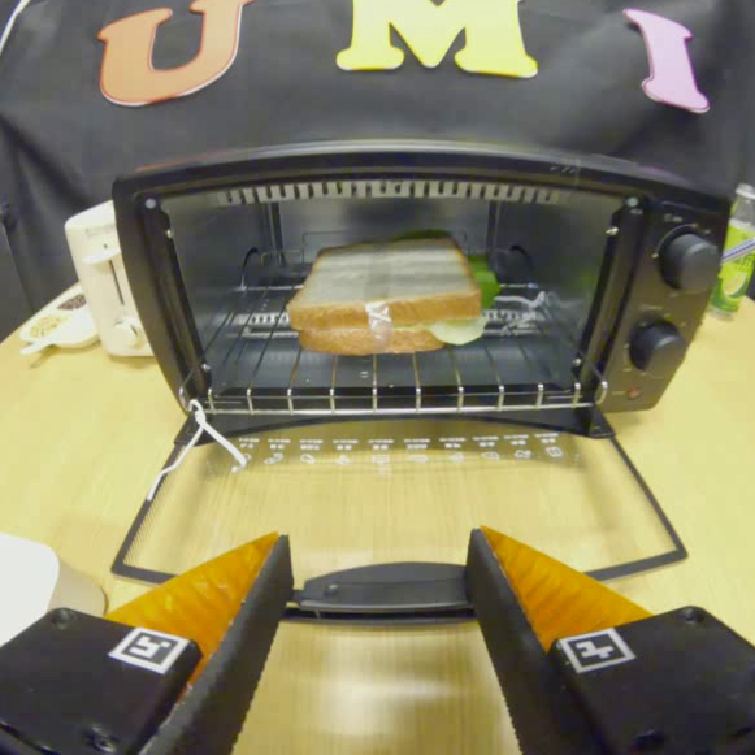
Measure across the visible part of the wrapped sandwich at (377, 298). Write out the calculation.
Actual span ~ 10.1 cm
Endpoints: (286, 309), (478, 288)
Span in pixels = sqrt((478 - 286)**2 + (309 - 288)**2) = 193 px
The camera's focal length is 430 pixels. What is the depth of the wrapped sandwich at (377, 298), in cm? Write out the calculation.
Distance = focal length * actual span / span in pixels = 430 * 10.1 / 193 = 22.5 cm
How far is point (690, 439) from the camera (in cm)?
25.3
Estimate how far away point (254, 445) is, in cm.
26.3
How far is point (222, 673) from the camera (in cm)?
6.6
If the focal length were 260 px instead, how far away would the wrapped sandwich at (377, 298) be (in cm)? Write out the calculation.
Distance = focal length * actual span / span in pixels = 260 * 10.1 / 193 = 13.6 cm
